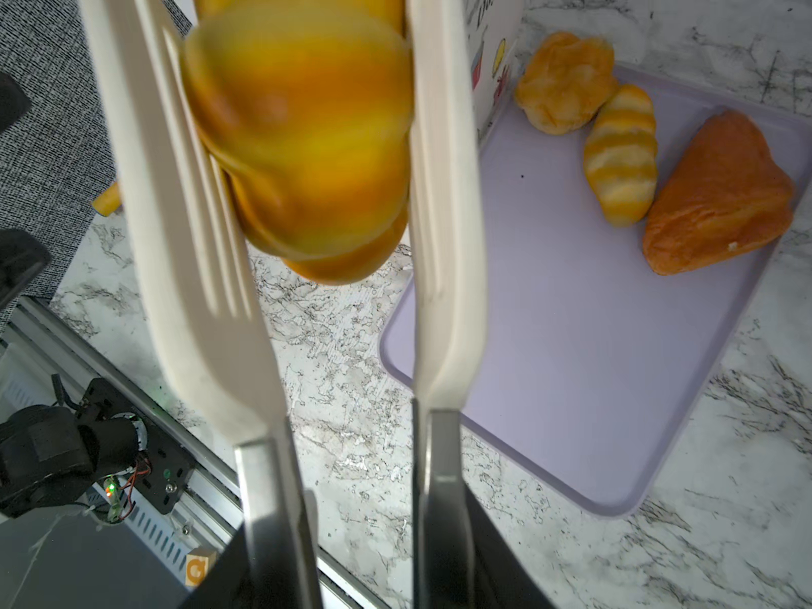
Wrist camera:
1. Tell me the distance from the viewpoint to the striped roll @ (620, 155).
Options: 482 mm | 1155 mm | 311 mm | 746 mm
311 mm
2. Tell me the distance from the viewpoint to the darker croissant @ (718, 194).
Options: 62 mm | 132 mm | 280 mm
280 mm
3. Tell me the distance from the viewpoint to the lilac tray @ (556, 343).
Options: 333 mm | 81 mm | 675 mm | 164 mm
333 mm
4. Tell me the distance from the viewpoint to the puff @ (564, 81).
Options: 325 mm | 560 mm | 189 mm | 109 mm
325 mm
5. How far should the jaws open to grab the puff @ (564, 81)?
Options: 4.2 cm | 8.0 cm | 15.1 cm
8.0 cm
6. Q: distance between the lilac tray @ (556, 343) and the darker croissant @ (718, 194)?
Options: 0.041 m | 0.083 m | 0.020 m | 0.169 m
0.169 m
